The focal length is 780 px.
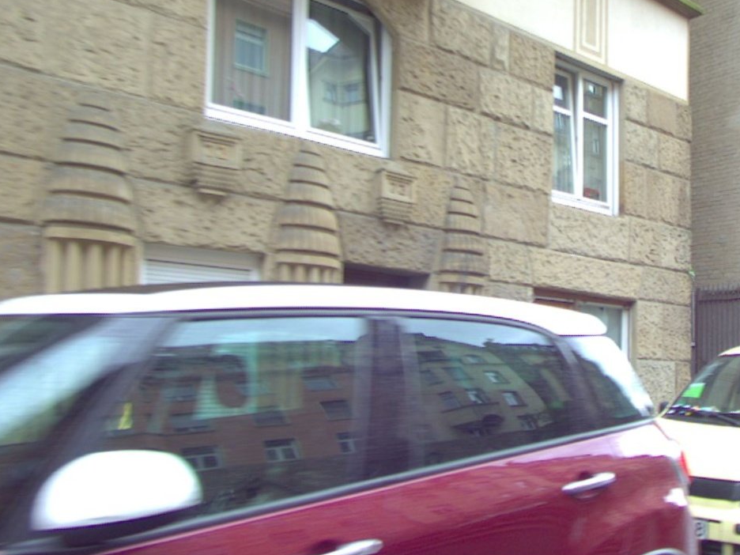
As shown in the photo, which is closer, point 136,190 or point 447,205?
point 136,190

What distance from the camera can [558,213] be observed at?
367 inches

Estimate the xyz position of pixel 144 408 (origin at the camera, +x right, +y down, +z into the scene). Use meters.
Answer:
(-0.92, 0.52, 3.29)

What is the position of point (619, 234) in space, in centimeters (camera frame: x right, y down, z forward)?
(324, -54, 1000)

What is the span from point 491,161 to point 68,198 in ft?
14.9

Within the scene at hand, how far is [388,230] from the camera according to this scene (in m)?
7.83

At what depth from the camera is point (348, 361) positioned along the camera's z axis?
210 centimetres

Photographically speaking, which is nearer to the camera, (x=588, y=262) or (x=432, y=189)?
(x=432, y=189)

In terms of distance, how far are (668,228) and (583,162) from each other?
1.74m

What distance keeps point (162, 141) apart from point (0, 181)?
49.7 inches

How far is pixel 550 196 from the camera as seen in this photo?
928 cm

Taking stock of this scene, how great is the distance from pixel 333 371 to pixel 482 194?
6.76 metres

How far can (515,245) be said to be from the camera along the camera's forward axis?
29.2 ft

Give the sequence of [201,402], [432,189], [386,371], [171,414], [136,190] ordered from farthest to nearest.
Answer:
[432,189]
[136,190]
[201,402]
[171,414]
[386,371]

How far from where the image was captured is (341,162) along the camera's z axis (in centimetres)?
758

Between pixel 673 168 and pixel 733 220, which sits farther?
pixel 733 220

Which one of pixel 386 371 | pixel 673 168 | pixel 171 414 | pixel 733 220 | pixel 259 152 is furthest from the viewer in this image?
pixel 733 220

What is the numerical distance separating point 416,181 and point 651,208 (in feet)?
13.7

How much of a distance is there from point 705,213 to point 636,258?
4897 millimetres

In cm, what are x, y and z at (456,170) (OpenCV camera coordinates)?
(95, -111, 848)

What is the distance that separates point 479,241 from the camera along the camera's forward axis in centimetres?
833

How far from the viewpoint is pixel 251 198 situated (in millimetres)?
6961

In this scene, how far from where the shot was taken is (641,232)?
1029 cm
